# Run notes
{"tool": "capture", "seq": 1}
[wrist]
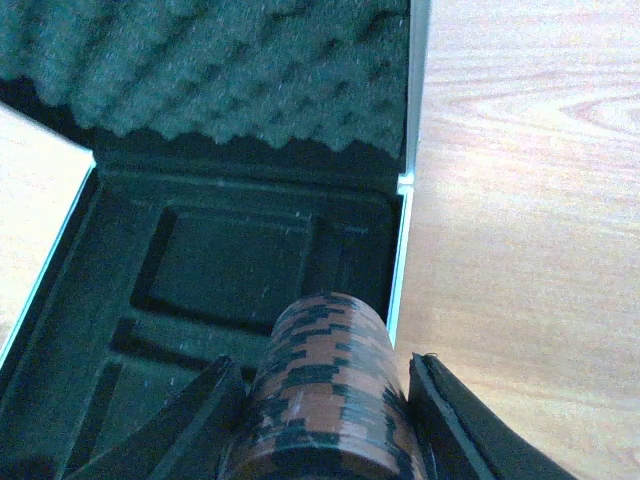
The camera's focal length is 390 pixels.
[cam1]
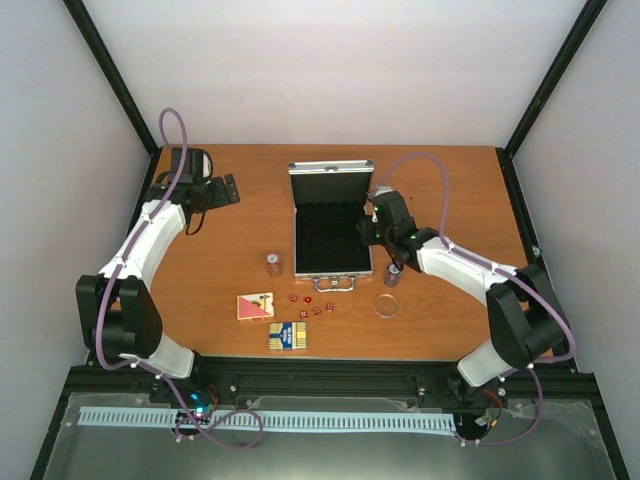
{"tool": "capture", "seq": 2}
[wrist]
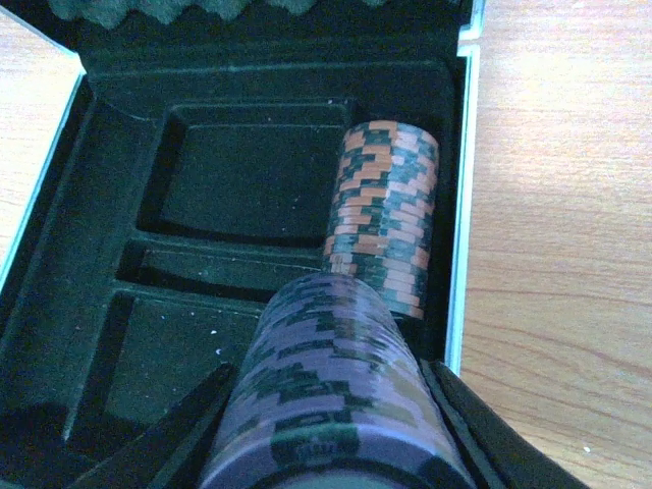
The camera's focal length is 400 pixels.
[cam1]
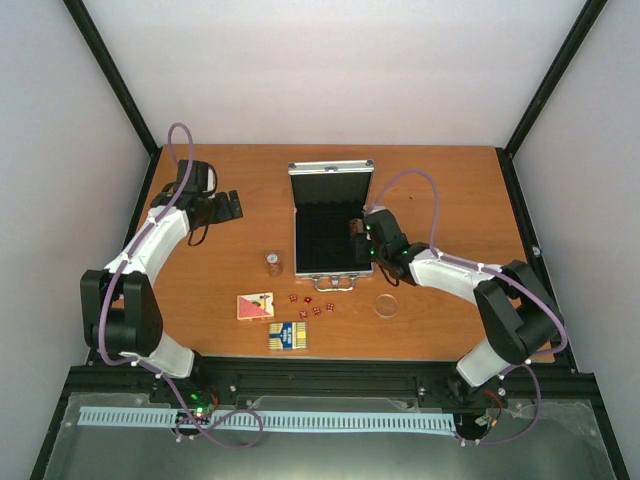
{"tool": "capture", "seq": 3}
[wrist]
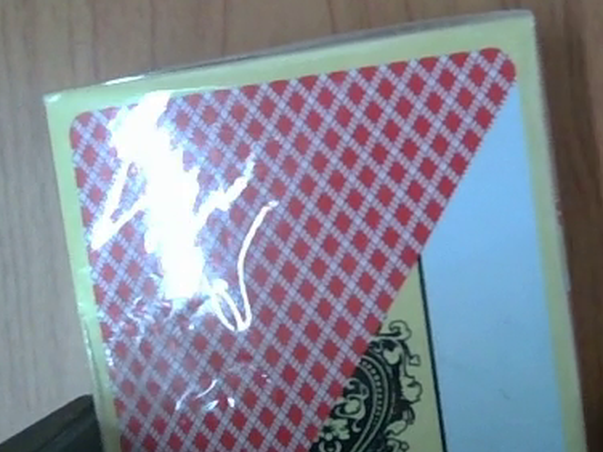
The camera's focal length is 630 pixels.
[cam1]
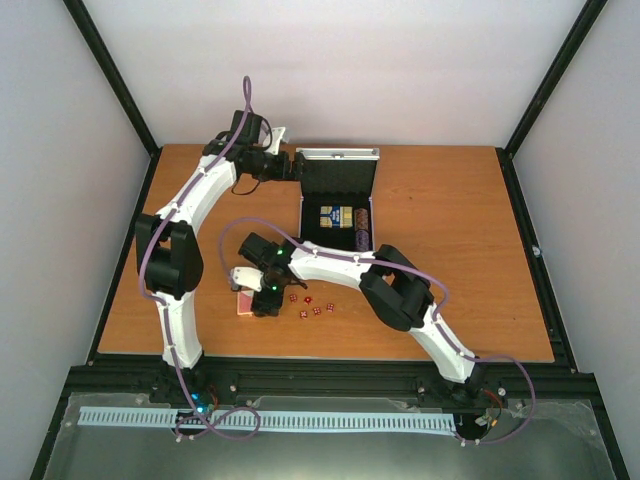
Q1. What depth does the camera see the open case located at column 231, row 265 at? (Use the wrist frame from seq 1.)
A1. It's 23.6 centimeters away.

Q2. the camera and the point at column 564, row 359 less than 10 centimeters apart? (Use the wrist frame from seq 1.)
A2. No

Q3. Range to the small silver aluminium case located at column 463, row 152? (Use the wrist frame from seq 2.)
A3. 15.0 centimeters, roughly.

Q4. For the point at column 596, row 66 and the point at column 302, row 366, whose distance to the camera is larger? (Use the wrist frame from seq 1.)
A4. The point at column 596, row 66 lies farther out.

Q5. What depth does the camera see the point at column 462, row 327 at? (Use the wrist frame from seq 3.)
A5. 7.5 centimeters.

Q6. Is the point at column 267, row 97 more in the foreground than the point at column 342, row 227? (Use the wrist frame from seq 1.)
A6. Yes

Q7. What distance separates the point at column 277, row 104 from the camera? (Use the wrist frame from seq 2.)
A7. Roughly 18.9 centimeters from the viewpoint.

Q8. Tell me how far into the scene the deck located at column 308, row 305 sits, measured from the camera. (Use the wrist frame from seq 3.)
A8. Around 7.8 centimeters.

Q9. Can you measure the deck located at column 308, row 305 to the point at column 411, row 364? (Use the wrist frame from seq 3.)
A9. About 1.4 centimeters.

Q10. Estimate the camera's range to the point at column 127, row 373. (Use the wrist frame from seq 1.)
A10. It's about 22.1 centimeters away.

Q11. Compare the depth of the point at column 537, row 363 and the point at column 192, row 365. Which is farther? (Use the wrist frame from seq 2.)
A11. The point at column 192, row 365 is further.

